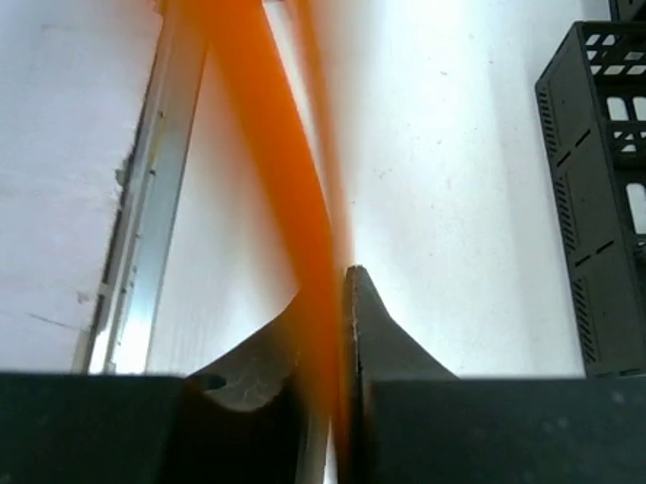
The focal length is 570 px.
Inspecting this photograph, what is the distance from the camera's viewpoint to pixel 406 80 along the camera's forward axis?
481 mm

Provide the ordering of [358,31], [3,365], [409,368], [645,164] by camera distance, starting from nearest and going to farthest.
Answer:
[409,368]
[3,365]
[645,164]
[358,31]

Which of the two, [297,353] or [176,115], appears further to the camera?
[176,115]

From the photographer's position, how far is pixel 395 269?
43.1cm

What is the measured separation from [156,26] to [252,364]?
47.8 centimetres

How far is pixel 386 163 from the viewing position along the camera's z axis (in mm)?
458

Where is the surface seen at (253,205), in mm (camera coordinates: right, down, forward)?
(-53, -29, 448)

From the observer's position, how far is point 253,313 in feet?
1.383

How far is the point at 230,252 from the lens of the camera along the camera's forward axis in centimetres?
43.5

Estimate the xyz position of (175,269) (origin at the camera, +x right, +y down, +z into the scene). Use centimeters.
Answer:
(-10.8, 2.0, 43.2)

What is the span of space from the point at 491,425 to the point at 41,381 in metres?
0.027

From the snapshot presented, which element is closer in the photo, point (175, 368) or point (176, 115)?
point (175, 368)

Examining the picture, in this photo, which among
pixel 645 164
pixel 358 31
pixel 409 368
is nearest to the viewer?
pixel 409 368

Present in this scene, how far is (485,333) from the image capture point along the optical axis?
41.7cm

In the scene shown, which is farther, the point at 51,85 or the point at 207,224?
the point at 51,85

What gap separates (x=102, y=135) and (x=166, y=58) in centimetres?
8.8

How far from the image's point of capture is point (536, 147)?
1.515 feet

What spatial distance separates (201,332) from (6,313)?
13.7 cm

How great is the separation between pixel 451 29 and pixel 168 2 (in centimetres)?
25.4

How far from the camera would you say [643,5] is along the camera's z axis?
16.38 inches

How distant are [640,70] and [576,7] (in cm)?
9.2

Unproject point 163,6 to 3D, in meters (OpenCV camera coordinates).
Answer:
(-0.140, -0.208, 0.504)

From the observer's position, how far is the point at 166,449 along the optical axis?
3.3 centimetres
